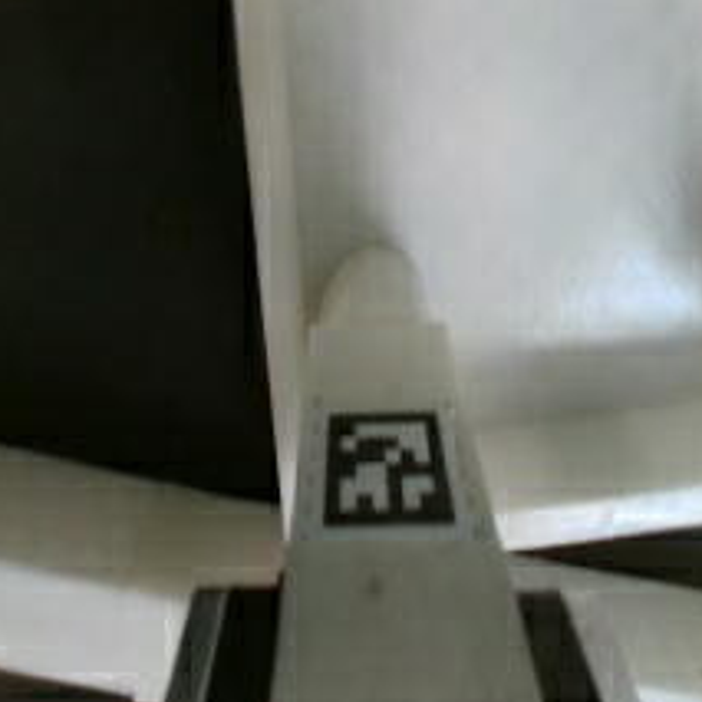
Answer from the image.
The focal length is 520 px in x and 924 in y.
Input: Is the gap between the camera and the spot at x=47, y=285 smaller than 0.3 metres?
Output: yes
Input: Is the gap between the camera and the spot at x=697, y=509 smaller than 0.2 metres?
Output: yes
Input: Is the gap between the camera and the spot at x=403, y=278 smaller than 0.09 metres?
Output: no
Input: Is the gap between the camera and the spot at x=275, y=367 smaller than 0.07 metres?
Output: no
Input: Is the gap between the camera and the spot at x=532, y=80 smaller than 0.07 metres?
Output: no
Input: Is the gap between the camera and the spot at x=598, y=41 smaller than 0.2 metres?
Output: yes
